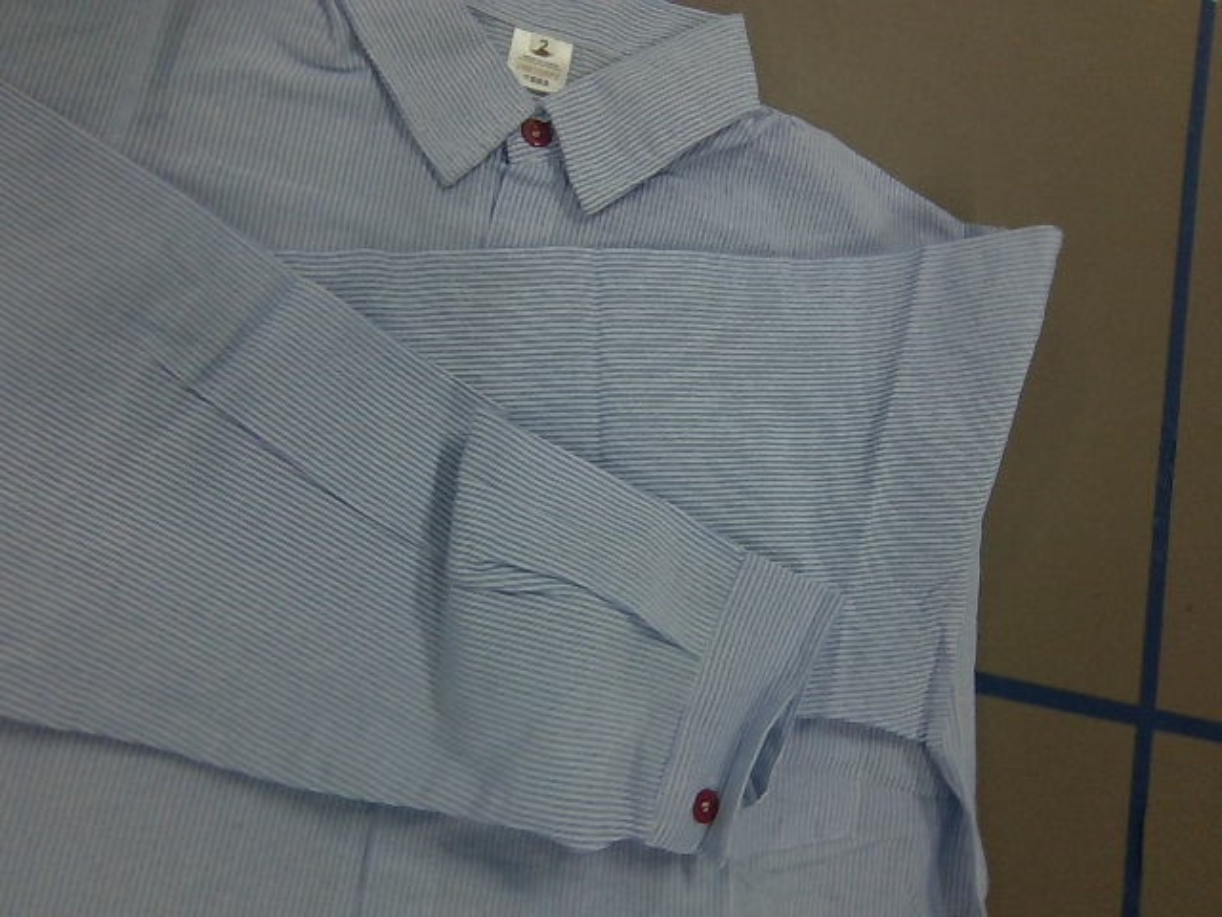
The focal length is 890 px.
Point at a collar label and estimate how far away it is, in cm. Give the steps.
Location: (541, 58)
Endpoints: (510, 55), (567, 70)
Apparent size = √((567 - 510)² + (70 - 55)²) = 59 px
True size ≈ 2.5 cm
Distance from the camera = focal length × true size / apparent size = 890 × 2.5 / 59 = 37.7 cm
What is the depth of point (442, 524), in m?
0.34
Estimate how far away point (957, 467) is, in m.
0.38
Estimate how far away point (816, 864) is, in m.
0.36
